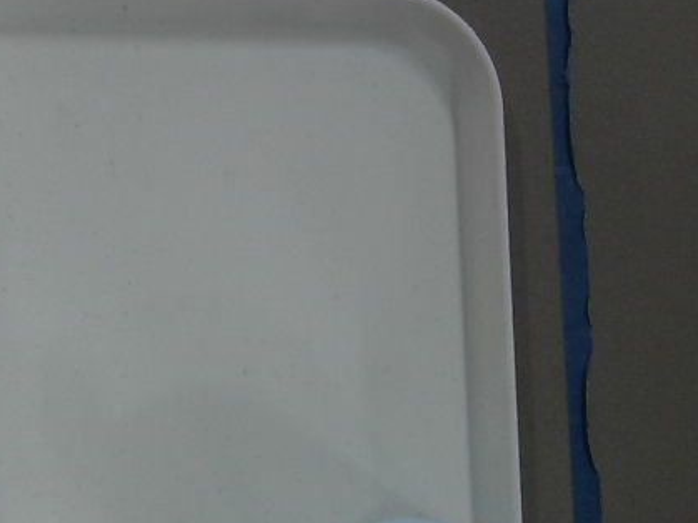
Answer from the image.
depth from camera for the surface at <229, 89>
Report lengths in mm. Tell me briefly.
Answer: That's 224 millimeters.
Range to the surface at <577, 175> (mm)? Tell me briefly.
Answer: I'd say 253 millimeters.
By how much does the camera's distance to the surface at <500, 230> exceed its distance to the surface at <69, 347> (mm)? Tell me briefly.
Answer: The surface at <500, 230> sits 36 millimeters further back.
Estimate how far the surface at <500, 230> lies from the surface at <122, 155> in the physical scene. Report lengths in mm. Tell me briefly.
Answer: ~116 millimeters
Going by depth from the camera, is the surface at <628, 263> the nearer one relative to the surface at <122, 155>? Write 1 for yes and 0 for no.
Answer: 0
How far off is the surface at <44, 0> from whoever took this picture (mm)? Tell me briefly.
Answer: About 207 millimeters.
distance the surface at <69, 347> and the surface at <229, 89>
Report lengths in mm. Tell me briefly.
Answer: My estimate is 86 millimeters.
